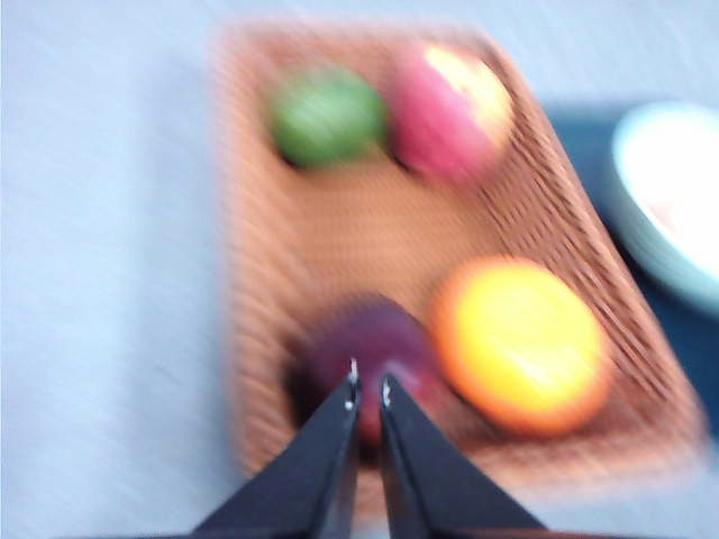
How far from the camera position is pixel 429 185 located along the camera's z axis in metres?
0.346

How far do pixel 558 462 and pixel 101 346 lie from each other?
232mm

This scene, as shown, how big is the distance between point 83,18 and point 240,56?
0.704 feet

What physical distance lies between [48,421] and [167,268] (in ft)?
0.329

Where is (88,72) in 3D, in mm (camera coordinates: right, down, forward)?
(-224, -154, 401)

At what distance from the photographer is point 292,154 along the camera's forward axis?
318 millimetres

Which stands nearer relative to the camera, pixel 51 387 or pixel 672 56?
pixel 51 387

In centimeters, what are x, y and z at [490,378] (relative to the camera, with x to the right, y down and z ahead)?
(5.1, 4.9, 22.6)

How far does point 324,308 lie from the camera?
29.2cm

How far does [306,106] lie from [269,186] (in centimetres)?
6.0

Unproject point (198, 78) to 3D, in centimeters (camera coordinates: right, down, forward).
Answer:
(-14.2, -15.4, 41.5)

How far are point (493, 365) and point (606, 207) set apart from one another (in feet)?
0.730

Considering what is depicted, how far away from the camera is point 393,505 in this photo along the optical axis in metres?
0.098

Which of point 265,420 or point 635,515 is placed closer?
point 265,420

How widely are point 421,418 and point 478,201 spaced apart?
27.4 centimetres

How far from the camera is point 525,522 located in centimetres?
7.0

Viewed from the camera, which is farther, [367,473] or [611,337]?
[611,337]

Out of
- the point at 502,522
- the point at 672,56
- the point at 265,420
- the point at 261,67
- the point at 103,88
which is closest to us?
the point at 502,522

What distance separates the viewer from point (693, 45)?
56.1 cm

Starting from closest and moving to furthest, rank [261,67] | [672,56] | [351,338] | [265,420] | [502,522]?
[502,522] < [265,420] < [351,338] < [261,67] < [672,56]

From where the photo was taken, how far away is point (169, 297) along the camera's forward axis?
0.296 m

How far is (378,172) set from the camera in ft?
1.179

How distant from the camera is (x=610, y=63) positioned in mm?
516
